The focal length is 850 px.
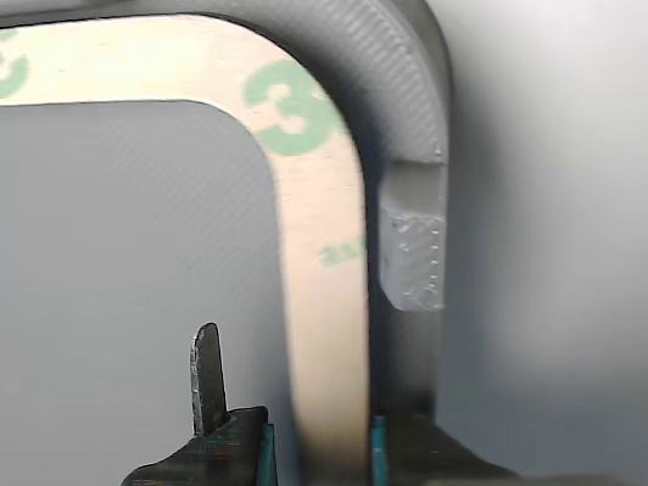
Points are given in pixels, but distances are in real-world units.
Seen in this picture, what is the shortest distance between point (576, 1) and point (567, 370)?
0.08m

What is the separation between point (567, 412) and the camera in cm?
18.0

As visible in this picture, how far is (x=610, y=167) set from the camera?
15.7 centimetres

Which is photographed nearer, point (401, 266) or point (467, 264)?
point (401, 266)

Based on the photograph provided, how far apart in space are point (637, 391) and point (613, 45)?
78 mm

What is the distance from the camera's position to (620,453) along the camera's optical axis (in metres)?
0.18

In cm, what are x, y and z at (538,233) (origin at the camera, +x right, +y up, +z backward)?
(4.3, 0.2, -16.5)

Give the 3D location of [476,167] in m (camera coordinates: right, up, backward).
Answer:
(0.030, 0.015, -0.161)

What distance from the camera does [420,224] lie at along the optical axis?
0.10m

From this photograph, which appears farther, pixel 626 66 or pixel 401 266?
pixel 626 66

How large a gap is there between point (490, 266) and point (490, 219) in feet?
0.03

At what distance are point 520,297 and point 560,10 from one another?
0.06 meters

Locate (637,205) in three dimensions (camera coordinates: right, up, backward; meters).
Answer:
(0.063, 0.008, -0.159)

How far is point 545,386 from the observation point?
179mm

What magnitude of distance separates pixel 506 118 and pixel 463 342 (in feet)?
0.16

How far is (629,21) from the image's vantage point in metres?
0.14

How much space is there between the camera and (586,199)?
16.0 centimetres

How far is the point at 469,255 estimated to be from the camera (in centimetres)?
16.9

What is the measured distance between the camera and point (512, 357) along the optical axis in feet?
0.58

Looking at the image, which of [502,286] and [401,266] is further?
[502,286]

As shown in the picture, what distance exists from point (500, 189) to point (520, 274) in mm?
19
